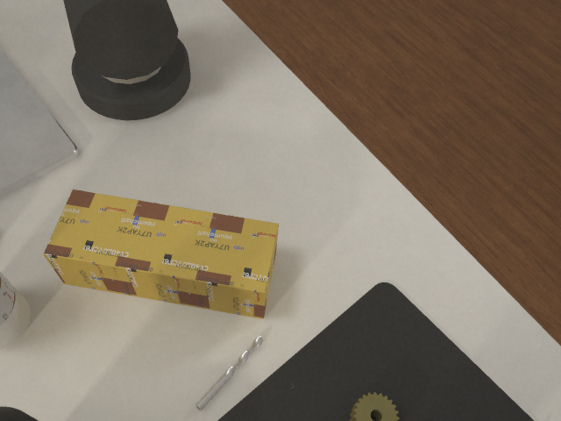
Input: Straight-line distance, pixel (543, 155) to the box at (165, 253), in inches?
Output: ~52.9 inches
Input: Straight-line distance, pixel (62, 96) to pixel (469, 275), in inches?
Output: ~20.5 inches
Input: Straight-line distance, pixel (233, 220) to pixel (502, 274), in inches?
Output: ~39.4 inches
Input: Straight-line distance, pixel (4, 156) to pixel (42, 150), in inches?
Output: ~1.6 inches
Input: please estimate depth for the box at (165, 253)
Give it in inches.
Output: 18.9 inches or so.
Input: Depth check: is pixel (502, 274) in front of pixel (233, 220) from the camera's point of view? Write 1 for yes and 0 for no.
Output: 0
